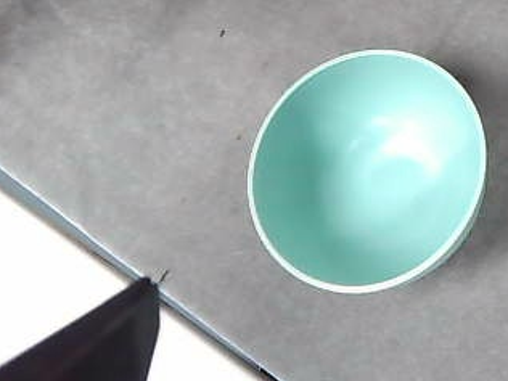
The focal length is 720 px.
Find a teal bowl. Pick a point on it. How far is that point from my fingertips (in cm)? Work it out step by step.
Where the fingertips would meet: pixel (364, 298), depth ~ 12.3 cm
Teal bowl: pixel (368, 155), depth ~ 39.8 cm
Ahead = object depth - fingertip depth = 39.8 - 12.3 = 27.5 cm
Right of the fingertips ~ 0.5 cm
Down from the fingertips ~ -1.3 cm
Total distance = sqrt(ahead**2 + right**2 + down**2) = sqrt(27.5**2 + 0.5**2 + (-1.3)**2) = 27.5 cm
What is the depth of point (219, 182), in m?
0.435
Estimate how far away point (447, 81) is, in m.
0.347
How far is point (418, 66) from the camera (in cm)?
35.6
